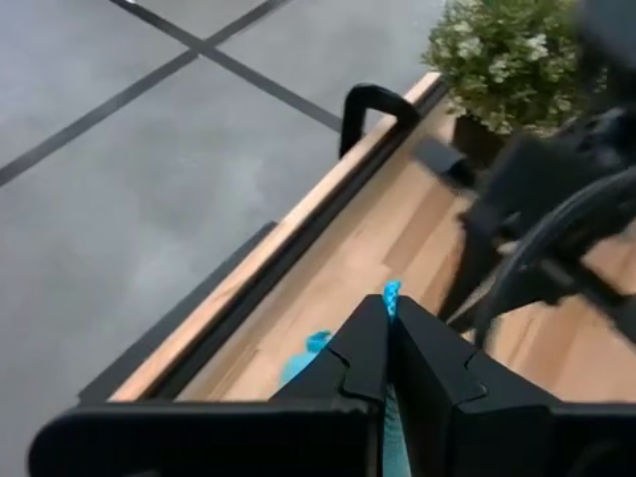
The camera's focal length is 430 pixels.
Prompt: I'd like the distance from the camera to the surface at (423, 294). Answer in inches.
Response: 17.1 inches.

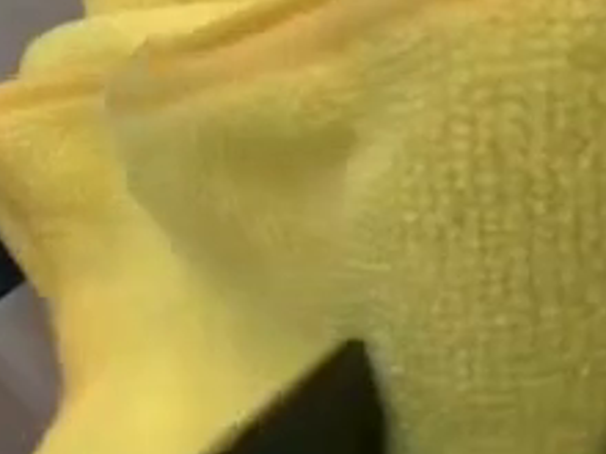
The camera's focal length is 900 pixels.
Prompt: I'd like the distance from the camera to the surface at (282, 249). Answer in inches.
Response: 4.1 inches.

